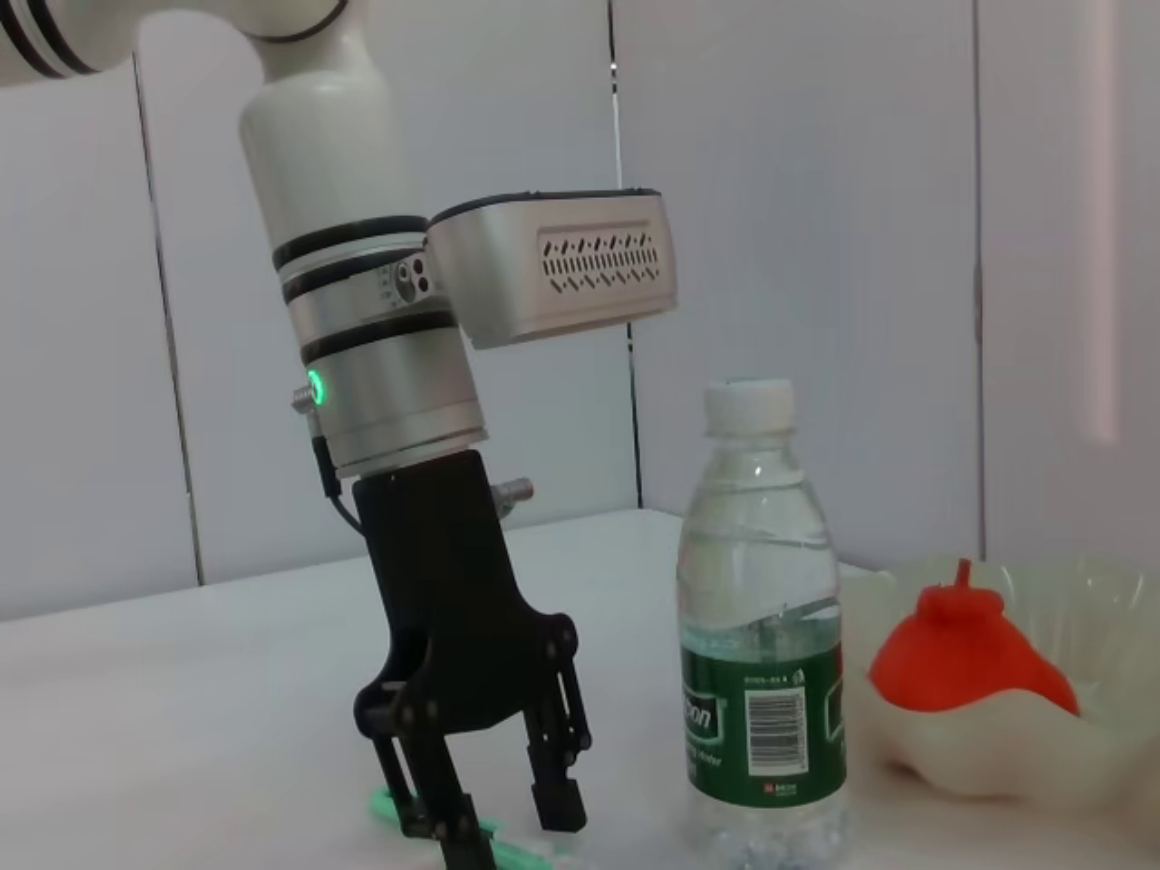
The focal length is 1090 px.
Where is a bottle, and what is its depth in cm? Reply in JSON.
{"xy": [758, 608], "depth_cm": 38.3}
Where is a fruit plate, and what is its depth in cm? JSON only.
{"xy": [1090, 615], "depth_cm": 55.1}
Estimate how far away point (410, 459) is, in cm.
36.3
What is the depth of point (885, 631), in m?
0.559
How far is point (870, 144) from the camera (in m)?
0.738
